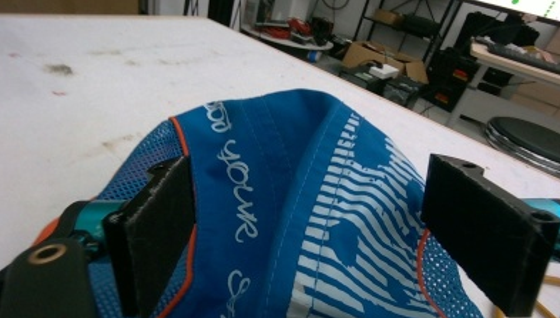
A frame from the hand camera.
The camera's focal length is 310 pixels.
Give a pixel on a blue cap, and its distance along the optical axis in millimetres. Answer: [295, 200], 85 millimeters
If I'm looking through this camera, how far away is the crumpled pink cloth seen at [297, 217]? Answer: I can't tell, because I don't see any crumpled pink cloth.
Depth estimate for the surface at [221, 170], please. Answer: 142 millimeters
